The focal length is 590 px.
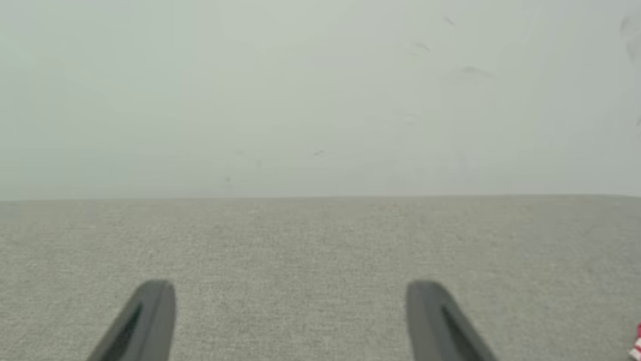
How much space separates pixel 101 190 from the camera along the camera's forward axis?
27.80 inches

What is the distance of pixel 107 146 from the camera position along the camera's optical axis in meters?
0.685

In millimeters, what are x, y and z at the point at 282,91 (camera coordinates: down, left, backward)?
(-95, 43, -658)

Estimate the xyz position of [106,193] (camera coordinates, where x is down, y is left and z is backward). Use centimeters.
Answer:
(1.6, 26.4, -70.9)

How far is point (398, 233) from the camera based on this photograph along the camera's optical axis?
45.7cm

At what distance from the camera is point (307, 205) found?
0.515 m

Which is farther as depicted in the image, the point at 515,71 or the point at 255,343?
the point at 515,71

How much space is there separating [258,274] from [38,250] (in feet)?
0.592

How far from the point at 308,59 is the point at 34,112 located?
32.2cm

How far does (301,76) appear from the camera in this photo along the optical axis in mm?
652

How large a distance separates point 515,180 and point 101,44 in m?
0.485

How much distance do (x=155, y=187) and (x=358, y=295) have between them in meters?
0.403

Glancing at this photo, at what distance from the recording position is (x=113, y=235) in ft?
1.514

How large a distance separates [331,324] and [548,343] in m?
0.126

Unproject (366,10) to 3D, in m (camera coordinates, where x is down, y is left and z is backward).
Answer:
(-0.170, -0.045, -0.625)

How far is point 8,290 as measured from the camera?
386 millimetres

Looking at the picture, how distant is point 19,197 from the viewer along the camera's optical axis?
0.714 meters

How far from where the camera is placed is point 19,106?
669 mm

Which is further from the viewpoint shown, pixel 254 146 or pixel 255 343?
pixel 254 146
